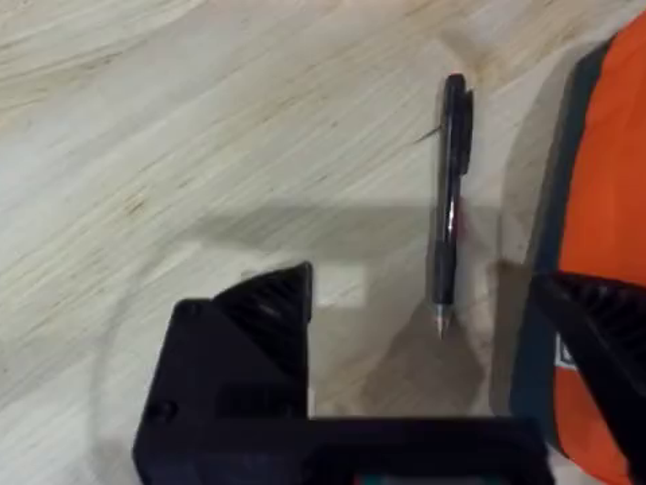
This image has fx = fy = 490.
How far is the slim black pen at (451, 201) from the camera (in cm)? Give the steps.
True size ~ 14.3 cm
Opposite edges: (443, 333), (460, 74)
Apparent size = sqrt((460 - 443)**2 + (333 - 74)**2) = 260 px
Distance from the camera = focal length * true size / apparent size = 490 * 14.3 / 260 = 26.9 cm
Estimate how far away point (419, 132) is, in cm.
27.8
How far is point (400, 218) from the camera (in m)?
0.274
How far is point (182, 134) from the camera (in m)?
0.281
